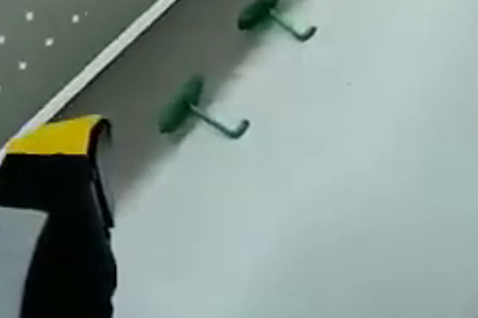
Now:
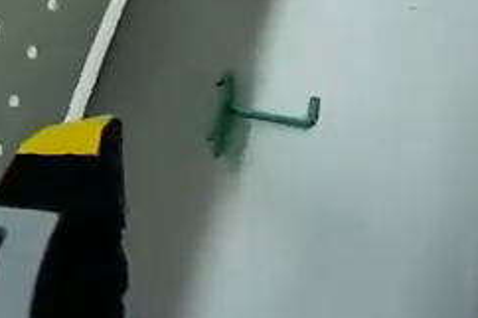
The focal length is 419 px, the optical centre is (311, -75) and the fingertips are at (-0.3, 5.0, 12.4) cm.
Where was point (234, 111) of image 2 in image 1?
[190, 108]
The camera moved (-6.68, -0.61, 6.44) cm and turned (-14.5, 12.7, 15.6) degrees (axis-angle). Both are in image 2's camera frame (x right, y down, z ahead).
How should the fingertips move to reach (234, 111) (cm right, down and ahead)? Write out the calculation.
Same point in image 1: (190, 108)
Lens distortion: large, but it mostly cancels out here
Corrected for the turn = (190, 108) rotated by (14.5, -12.7, -15.6) degrees = (138, 39)
Disparity in x = 138 − 234 = -96 px
Pixels from centre = 138 − 311 = -173 px
Depth = (focal length × move right − pixels from centre × move ahead) / disparity = (419 × (-6.68) − (-173) × 6.44) / (-96) = (-2798.92 − (-1114.12)) / (-96) = -1684.8 / (-96) = 17.6 cm
Right of the camera ≈ -3.5 cm
Down from the camera ≈ 8.5 cm
From the fingertips = (right, down, depth) − fingertips = (-3.5, 8.5, 17.6) − (-0.3, 5.0, 12.4) = (-3.2, 3.5, 5.2) cm
Is that point where the fingertips would close? no
